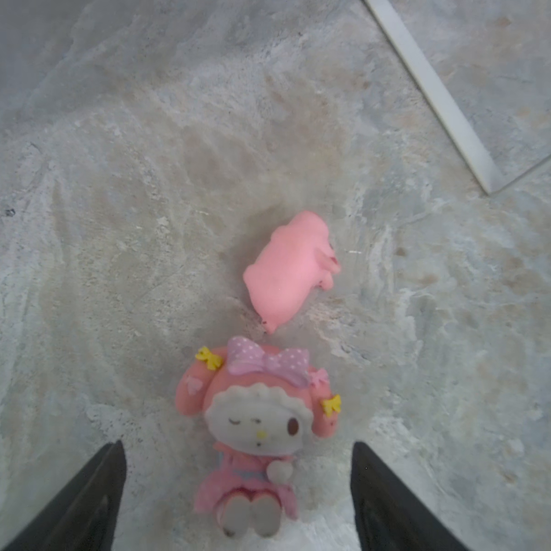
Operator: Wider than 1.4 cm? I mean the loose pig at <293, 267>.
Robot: yep
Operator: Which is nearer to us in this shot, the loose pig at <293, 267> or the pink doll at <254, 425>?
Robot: The pink doll sits closer.
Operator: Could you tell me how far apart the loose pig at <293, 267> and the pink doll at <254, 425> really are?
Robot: approx 2.2 in
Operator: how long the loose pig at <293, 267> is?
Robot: I'd guess 1.6 in.
